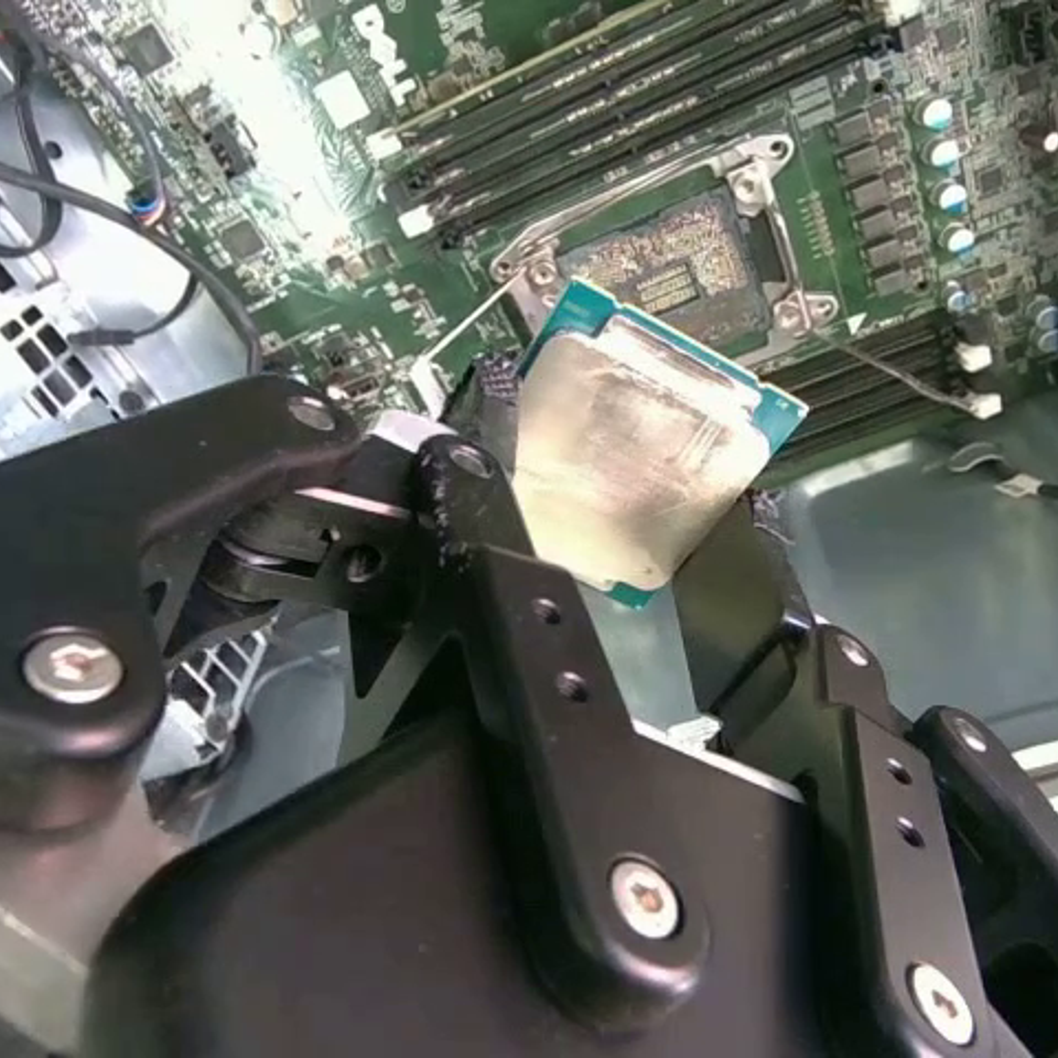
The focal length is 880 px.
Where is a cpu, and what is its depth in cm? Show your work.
Location: (644, 463)
Opposite edges: (517, 390), (727, 511)
Span in pixels = sqrt((727 - 517)^2 + (511 - 390)^2) = 242 px
Physical span: about 4.2 cm
Distance from the camera = focal length * physical span / span in pixels = 880 * 4.2 / 242 = 15.3 cm
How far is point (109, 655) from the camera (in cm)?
6.3
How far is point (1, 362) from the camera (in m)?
0.284
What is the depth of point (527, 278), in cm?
28.5
